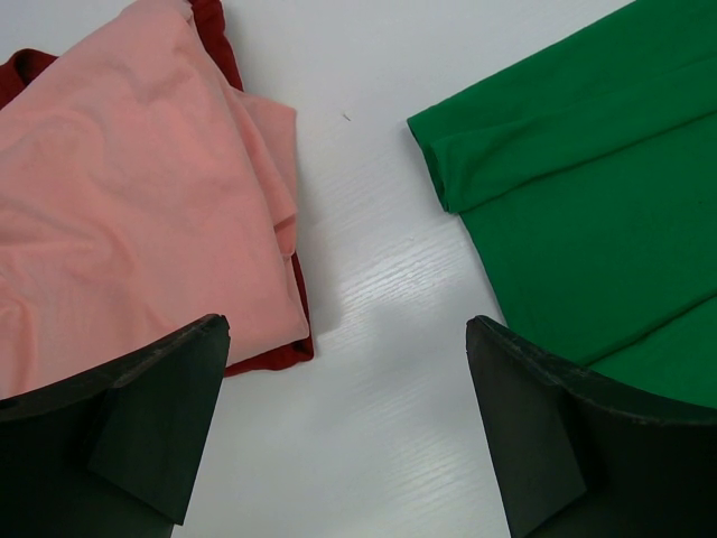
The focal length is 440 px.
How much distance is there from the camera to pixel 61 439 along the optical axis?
0.068 m

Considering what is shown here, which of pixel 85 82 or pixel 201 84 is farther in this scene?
pixel 85 82

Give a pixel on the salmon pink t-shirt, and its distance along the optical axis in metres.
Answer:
(124,191), 0.264 metres

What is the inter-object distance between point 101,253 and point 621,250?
0.317 m

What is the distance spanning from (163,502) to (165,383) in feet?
0.092

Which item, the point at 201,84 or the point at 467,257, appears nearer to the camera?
the point at 201,84

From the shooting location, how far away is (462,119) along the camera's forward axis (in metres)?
0.274

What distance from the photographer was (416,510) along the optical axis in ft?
0.899

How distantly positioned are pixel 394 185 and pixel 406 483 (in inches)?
7.51

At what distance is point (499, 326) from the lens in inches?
4.99

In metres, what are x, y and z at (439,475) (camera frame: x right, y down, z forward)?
(0.049, 0.125, 0.272)

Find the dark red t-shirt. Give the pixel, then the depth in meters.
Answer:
[269,358], 0.274 meters

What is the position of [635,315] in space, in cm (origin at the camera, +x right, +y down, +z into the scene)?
(16.0, 2.3, 25.3)

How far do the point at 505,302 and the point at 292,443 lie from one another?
0.547ft

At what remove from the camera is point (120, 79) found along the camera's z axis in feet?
0.811

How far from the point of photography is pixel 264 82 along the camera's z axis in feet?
1.012

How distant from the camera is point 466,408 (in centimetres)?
27.1

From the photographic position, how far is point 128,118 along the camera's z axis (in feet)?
0.825

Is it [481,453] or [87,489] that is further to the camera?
[481,453]
